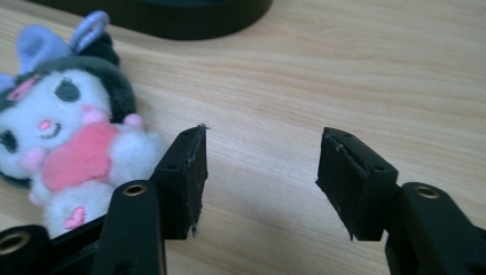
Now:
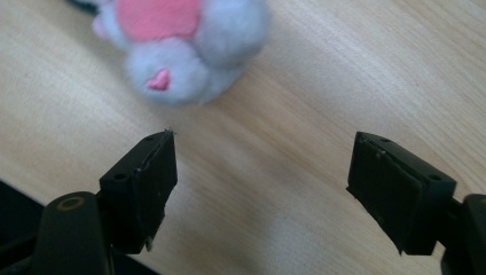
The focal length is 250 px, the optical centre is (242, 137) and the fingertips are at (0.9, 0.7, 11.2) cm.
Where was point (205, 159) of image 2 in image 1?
out of view
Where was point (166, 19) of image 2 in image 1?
[81, 167]
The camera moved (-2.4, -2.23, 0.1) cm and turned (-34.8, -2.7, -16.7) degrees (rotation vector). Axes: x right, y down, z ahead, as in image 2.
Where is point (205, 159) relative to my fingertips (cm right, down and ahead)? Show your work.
Match in image 1: out of view, so can't triangulate
Depth by eye ≈ 12.8 cm
Right of the camera = (x - centre x) * depth / focal length = (205 - 242) * 12.8 / 250 = -1.9 cm
Down from the camera = (y - centre y) * depth / focal length = (159 - 137) * 12.8 / 250 = 1.1 cm
Offset = (right, down, depth) - fingertips = (-1.9, 1.1, 12.8) - (0.9, 0.7, 11.2) = (-2.8, 0.4, 1.6) cm
Between the fingers? maybe
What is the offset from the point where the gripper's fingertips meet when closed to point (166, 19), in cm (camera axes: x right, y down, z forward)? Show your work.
Match in image 1: (81, 167)
Lens distortion: small
With the camera's turn undone = (81, 167) rotated by (34.8, 2.7, 16.7) degrees = (92, -50)
Parallax in x = 92 - 166 = -74 px
Pixels from centre = 92 - 242 = -150 px
Depth = (focal length * move right - pixels from centre * move ahead) / parallax = (250 * (-2.4) - (-150) * 0.1) / (-74) = (-600 - (-15)) / (-74) = -585 / (-74) = 7.9 cm
Right of the camera = (x - centre x) * depth / focal length = (166 - 242) * 7.9 / 250 = -2.4 cm
Down from the camera = (y - centre y) * depth / focal length = (19 - 137) * 7.9 / 250 = -3.7 cm
Offset = (right, down, depth) - fingertips = (-2.4, -3.7, 7.9) - (0.9, 0.7, 11.2) = (-3.3, -4.4, -3.3) cm
Between the fingers? no
